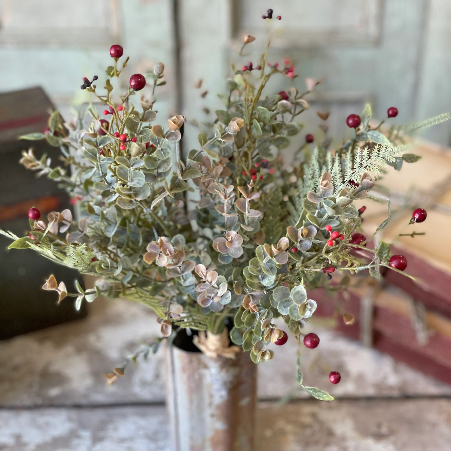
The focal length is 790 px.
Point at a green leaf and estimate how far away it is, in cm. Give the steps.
Pixel: (318, 393)
Edges: (302, 385), (333, 399)
Size in the image = √((333 − 302)² + (399 − 385)²) = 34 px
Actual size ≈ 2.4 cm
Distance = focal length × actual size ÷ size in the image = 790 × 2.4 ÷ 34 = 55.8 cm
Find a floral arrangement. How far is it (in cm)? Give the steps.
Pixel: (230, 208)
Edges: (0, 231), (423, 218)
Size in the image = √((423 − 0)² + (231 − 218)²) = 423 px
Actual size ≈ 32.4 cm
Distance = focal length × actual size ÷ size in the image = 790 × 32.4 ÷ 423 = 60.5 cm
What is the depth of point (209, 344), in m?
0.674
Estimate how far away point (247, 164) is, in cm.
62.5
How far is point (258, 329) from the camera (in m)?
0.571
